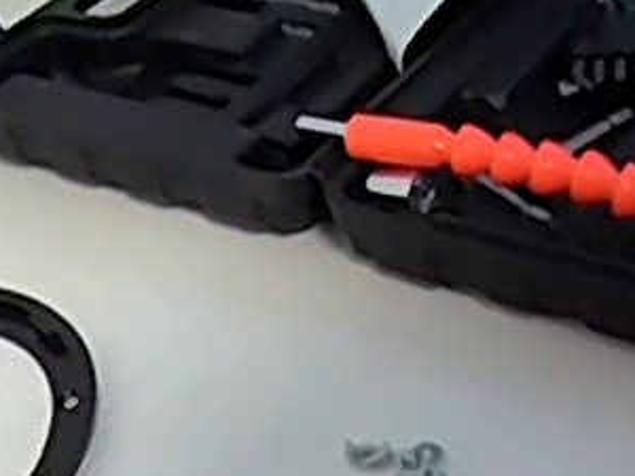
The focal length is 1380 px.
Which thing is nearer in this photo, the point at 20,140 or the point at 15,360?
the point at 15,360

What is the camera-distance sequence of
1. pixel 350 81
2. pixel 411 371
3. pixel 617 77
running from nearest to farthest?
1. pixel 411 371
2. pixel 617 77
3. pixel 350 81

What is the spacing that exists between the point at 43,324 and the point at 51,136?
7.9 centimetres

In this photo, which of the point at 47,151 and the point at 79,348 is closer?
the point at 79,348

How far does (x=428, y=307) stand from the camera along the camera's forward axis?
16.61 inches

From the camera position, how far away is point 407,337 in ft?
1.356

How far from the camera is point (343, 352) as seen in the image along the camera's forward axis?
41.0 cm

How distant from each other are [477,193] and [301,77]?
0.399ft

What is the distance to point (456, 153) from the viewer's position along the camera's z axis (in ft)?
1.359

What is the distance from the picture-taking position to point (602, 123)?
1.547 feet

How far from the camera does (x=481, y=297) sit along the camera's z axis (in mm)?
417

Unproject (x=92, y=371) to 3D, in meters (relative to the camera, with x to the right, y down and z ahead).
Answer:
(-0.067, 0.040, 0.423)

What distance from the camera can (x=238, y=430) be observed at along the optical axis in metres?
0.392

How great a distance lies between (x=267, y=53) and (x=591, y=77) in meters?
0.130

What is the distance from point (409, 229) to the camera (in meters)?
0.417

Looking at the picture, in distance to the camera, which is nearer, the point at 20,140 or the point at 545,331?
the point at 545,331

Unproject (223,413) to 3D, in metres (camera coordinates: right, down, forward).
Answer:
(-0.027, 0.051, 0.404)

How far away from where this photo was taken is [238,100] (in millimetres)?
507

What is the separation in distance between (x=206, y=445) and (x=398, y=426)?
0.055 m

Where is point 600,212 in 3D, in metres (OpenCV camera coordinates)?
(0.084, -0.008, 0.402)

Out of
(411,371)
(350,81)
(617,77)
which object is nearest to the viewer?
(411,371)

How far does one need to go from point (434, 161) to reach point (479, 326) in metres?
0.052

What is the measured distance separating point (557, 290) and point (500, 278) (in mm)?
19
